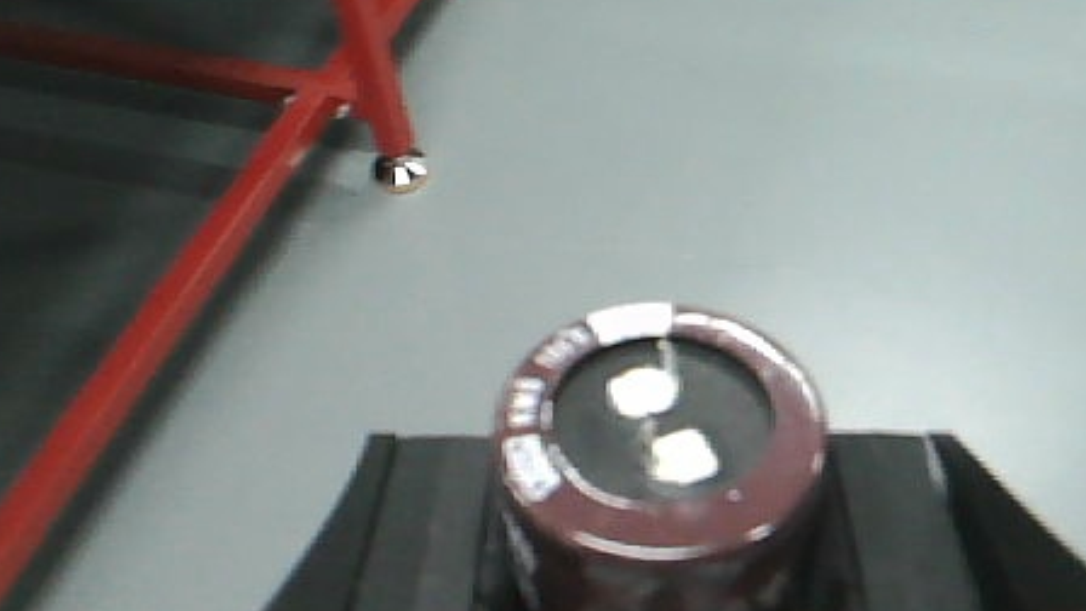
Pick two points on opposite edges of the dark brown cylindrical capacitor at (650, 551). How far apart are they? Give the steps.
True span: about 2.9 cm
Edge pixels: (505, 551), (808, 551)
Apparent span = 808 - 505 = 303 px
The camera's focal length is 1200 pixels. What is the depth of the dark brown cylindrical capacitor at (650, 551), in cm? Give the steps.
Distance = focal length * true span / apparent span = 1200 * 2.9 / 303 = 11.5 cm
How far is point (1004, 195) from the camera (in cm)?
153.6
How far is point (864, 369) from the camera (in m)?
1.373
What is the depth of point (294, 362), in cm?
142.5
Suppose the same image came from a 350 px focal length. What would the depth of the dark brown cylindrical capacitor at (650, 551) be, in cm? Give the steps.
Distance = focal length * true span / apparent span = 350 * 2.9 / 303 = 3.3 cm
